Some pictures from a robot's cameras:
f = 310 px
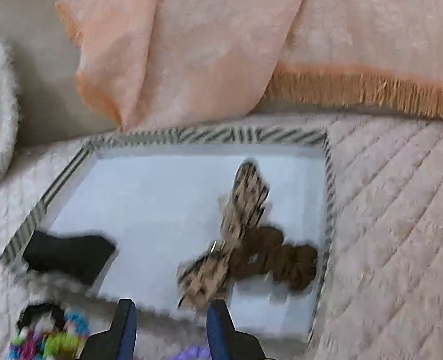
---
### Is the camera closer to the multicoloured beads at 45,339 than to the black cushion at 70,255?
Yes.

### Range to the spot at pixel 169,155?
40.4 cm.

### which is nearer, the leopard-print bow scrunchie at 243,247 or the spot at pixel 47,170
The leopard-print bow scrunchie at 243,247.

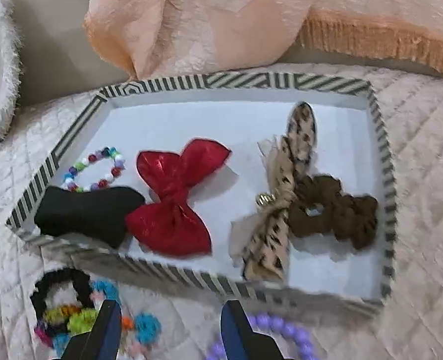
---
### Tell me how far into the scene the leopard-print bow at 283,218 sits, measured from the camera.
20.7 cm.

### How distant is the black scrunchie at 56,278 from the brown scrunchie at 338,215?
22.8 cm.

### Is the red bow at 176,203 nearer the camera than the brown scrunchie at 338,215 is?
No.

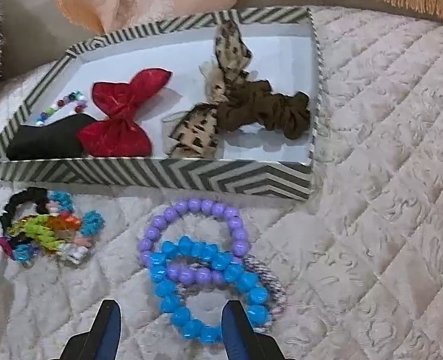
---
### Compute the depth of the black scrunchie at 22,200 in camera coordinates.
24.3 cm.

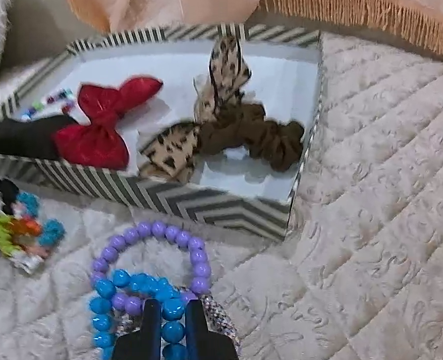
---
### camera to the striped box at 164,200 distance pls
17.5 cm.

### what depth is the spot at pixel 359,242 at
16.4 cm.

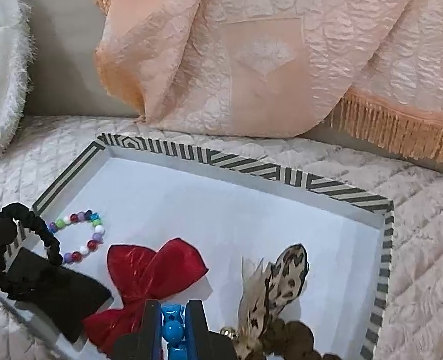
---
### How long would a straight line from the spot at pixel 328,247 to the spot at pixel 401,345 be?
10.7 cm.

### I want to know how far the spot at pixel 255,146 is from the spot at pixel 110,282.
22.6 cm.

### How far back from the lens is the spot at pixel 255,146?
36.8 cm.

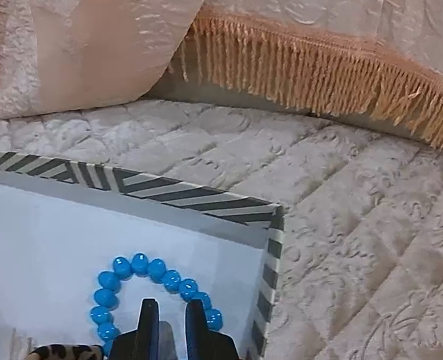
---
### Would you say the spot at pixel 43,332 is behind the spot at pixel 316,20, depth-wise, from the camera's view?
No.

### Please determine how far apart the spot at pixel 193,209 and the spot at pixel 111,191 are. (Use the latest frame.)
4.6 cm.

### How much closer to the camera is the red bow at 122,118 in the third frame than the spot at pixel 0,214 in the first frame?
15.1 cm.

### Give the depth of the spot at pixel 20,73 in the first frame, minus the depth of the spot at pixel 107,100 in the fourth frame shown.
26.2 cm.

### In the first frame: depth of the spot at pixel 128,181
38.0 cm.

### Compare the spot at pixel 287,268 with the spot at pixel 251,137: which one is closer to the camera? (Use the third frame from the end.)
The spot at pixel 287,268.

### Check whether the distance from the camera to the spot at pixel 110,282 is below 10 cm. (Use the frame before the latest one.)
No.

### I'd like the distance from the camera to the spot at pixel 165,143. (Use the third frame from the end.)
17.9 cm.

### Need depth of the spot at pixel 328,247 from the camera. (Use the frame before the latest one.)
25.2 cm.

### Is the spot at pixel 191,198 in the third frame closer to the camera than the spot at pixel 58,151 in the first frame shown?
Yes.

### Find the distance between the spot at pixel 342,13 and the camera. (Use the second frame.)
31.5 cm.

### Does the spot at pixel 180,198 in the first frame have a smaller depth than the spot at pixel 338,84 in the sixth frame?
No.

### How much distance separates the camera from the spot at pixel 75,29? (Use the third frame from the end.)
49.3 cm.

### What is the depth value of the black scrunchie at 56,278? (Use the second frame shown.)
22.2 cm.

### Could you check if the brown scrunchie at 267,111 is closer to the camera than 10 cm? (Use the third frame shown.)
No.

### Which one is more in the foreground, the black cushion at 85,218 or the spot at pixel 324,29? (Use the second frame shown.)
The black cushion at 85,218.

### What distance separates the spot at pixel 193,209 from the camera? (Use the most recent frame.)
14.9 cm.

